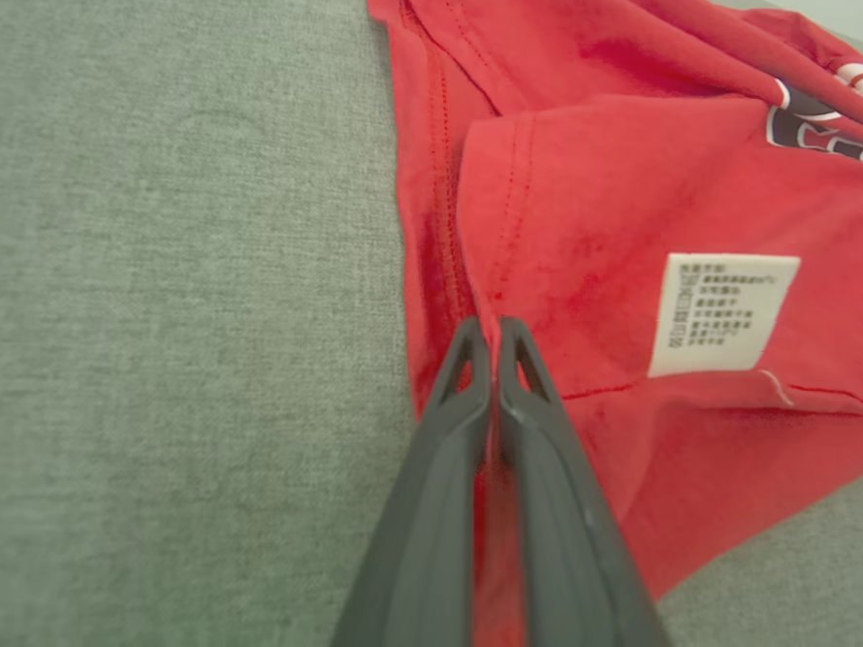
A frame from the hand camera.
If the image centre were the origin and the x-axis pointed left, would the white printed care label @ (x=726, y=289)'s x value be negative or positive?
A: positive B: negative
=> B
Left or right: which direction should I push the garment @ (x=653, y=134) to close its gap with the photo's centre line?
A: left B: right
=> A
